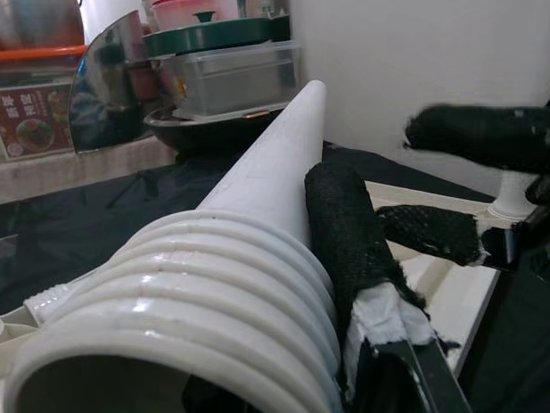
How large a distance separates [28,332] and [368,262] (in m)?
0.38

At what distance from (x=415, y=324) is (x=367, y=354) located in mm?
10

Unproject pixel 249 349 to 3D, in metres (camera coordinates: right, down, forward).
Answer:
(-0.004, 0.022, 0.056)

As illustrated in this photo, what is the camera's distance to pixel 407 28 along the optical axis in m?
0.61

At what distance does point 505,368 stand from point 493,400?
36 millimetres

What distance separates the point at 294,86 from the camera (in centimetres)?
88.1

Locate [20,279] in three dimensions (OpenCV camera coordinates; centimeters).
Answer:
(-32.9, 9.4, 46.4)

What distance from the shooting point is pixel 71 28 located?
1.01 meters

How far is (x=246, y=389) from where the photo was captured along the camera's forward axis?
0.05 metres

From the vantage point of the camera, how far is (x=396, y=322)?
6.4cm

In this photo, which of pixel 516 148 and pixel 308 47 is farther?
pixel 308 47

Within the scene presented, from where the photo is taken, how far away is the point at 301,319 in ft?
0.22

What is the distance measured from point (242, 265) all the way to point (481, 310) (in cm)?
35.6

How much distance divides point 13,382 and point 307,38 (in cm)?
88.5

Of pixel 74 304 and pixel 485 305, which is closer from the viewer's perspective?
pixel 74 304

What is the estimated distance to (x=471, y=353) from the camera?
307mm

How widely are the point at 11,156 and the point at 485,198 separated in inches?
45.45

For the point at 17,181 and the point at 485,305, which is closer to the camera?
the point at 485,305

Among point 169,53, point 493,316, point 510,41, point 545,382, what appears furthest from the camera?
point 169,53

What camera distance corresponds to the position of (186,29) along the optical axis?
2.502 ft

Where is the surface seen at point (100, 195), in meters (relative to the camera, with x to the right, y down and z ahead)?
(-0.346, -0.020, 0.708)

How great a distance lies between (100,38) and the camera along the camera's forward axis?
102.8 cm

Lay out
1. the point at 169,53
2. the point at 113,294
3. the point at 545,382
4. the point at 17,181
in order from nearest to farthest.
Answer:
the point at 113,294 < the point at 545,382 < the point at 169,53 < the point at 17,181
